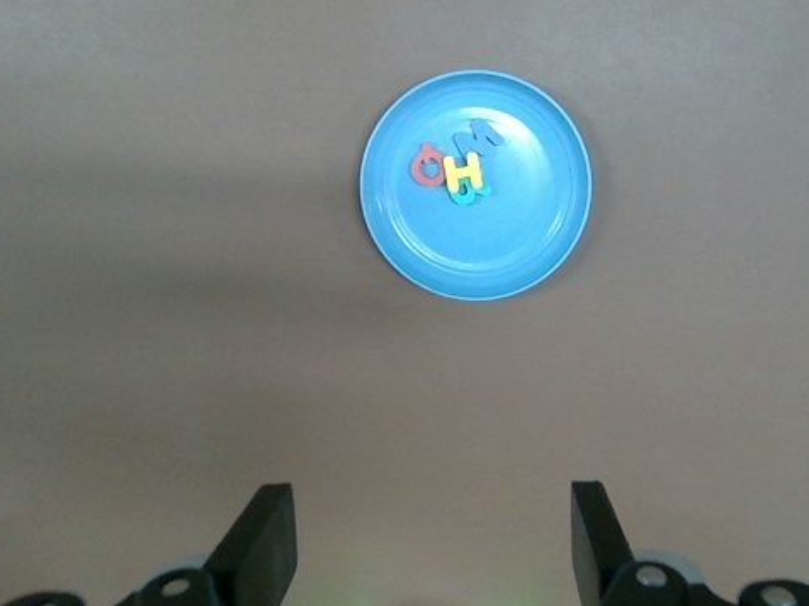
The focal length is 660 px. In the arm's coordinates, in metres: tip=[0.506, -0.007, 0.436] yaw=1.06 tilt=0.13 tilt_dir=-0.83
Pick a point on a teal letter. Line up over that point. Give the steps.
Teal letter: at (469, 196)
Spot straight below the gripper: (478, 219)
Gap right in the picture ≈ -0.006 m
Gap up in the picture ≈ 0.022 m
Picture right, in the arm's axes = (cos(yaw), sin(yaw)) = (cos(1.06), sin(1.06)) = (0.489, 0.872)
Picture up, in the arm's axes = (-sin(yaw), cos(yaw)) = (-0.872, 0.489)
Move = gap right × picture right + gap up × picture up = -0.006 × (0.489, 0.872) + 0.022 × (-0.872, 0.489) = (-0.022, 0.006) m
New position = tip + move = (0.506, -0.007) + (-0.022, 0.006) = (0.484, -0.001) m
Distance to move = √((-0.022)² + 0.006²) = 0.023 m
Lined up before moving (within 0.02 m)? 0.023 ≥ 0.02, so no
